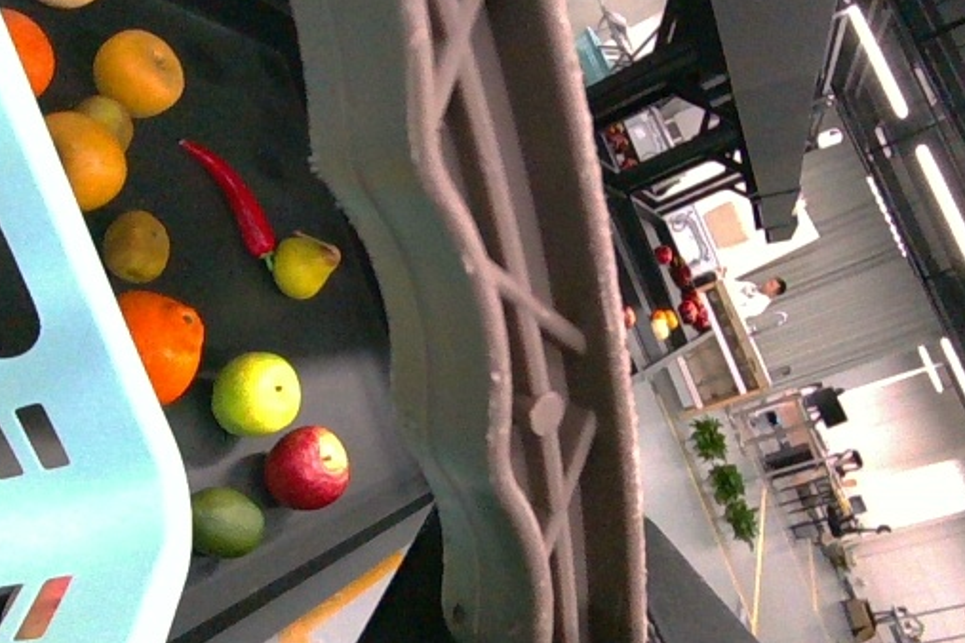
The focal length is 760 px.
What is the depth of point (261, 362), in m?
0.719
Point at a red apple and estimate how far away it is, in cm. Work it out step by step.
Location: (307, 472)
Edge pixels: (265, 467), (349, 467)
Span in pixels = 349 - 265 = 84 px
True span ≈ 8.1 cm
Distance = focal length * true span / span in pixels = 760 * 8.1 / 84 = 73.3 cm
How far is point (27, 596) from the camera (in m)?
0.223
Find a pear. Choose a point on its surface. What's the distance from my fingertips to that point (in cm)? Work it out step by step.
Where the fingertips would meet: at (522, 480), depth ≈ 10.2 cm
Pear: at (307, 259), depth ≈ 86.6 cm
Forward = object depth - fingertip depth = 86.6 - 10.2 = 76.4 cm
Right of the fingertips ≈ -17.8 cm
Down from the fingertips ≈ -9.0 cm
Total distance = sqrt(forward^2 + right^2 + down^2) = sqrt(76.4^2 + (-17.8)^2 + (-9.0)^2) = 79.0 cm
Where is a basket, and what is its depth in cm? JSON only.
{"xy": [23, 472], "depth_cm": 24.3}
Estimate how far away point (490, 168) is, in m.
0.062
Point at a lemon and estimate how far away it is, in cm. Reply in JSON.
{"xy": [137, 236], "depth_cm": 65.8}
